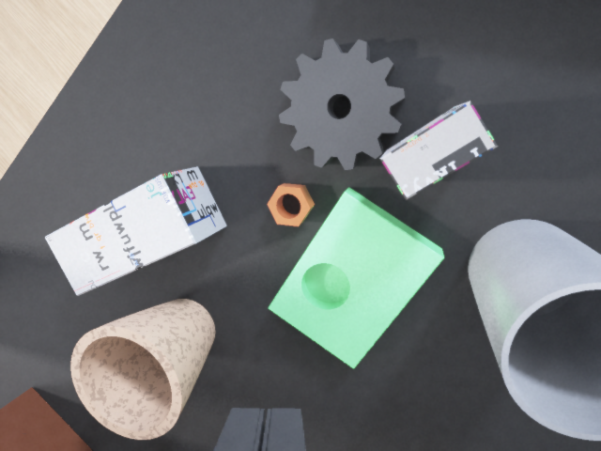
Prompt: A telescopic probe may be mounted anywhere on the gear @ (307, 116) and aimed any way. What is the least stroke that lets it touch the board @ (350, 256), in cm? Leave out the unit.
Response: 1

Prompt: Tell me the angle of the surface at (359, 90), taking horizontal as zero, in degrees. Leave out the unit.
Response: 0

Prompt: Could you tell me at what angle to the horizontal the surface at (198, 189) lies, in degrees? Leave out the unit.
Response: 90

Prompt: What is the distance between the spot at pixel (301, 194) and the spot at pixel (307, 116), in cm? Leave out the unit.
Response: 4

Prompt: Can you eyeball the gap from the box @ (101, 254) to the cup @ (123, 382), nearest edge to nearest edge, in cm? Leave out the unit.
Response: 2

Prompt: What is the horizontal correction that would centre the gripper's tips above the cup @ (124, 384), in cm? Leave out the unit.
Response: 10

